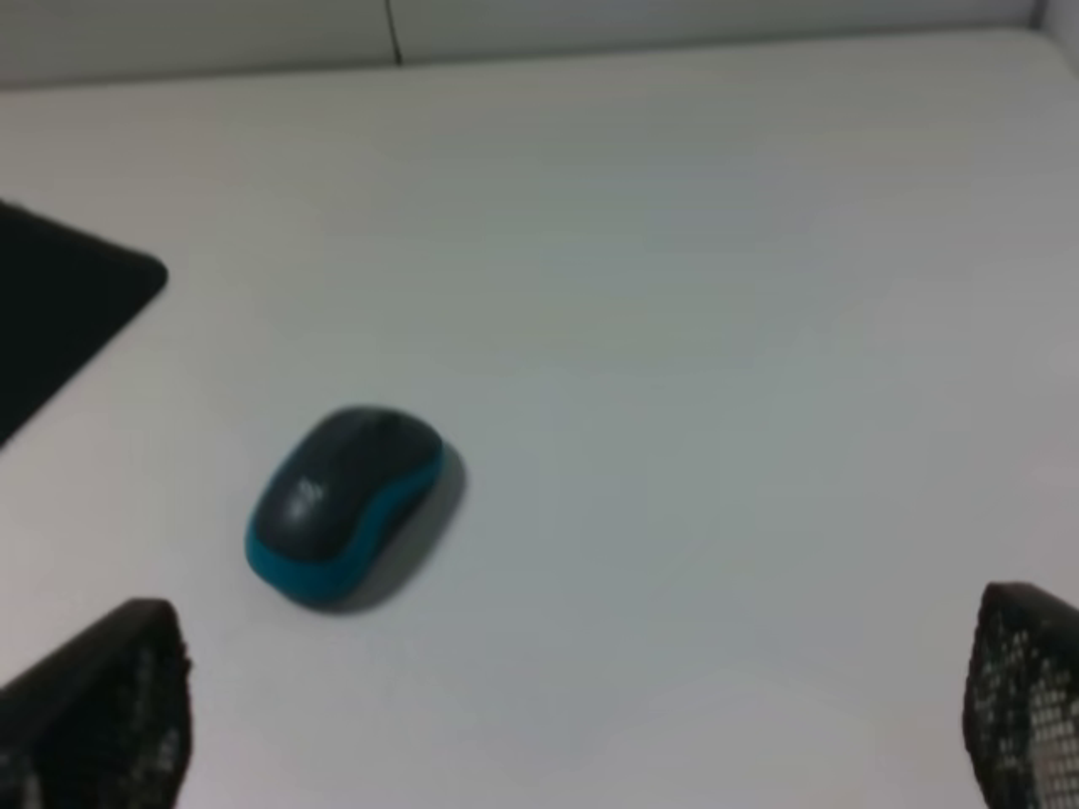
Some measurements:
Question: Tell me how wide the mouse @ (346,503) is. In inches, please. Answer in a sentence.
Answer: That'd be about 2.1 in.

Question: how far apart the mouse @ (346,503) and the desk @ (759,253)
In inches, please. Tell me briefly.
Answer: Roughly 11.0 in.

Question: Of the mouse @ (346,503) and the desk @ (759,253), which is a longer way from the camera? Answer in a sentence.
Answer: It's the desk.

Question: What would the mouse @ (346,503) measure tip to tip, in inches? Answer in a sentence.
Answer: I make the mouse @ (346,503) about 3.6 in.

